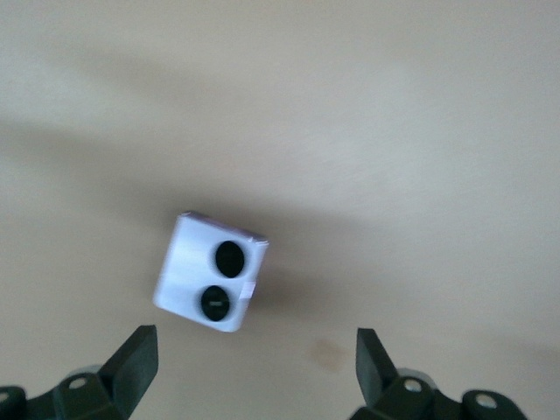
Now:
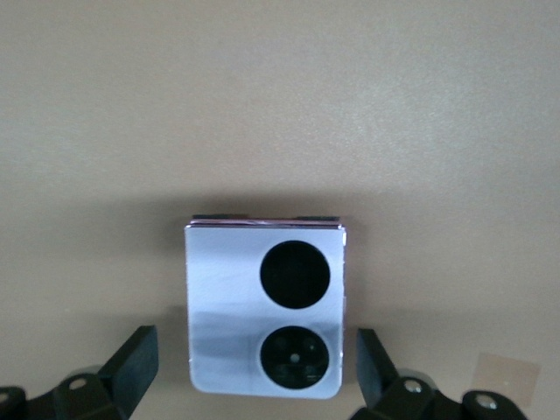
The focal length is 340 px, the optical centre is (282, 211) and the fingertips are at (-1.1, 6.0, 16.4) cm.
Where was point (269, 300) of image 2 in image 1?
[212, 268]
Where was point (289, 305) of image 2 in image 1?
[221, 274]
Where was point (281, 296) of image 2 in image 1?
[218, 267]
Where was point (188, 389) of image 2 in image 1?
[152, 304]
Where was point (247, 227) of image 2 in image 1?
[212, 226]
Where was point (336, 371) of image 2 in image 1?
[237, 318]
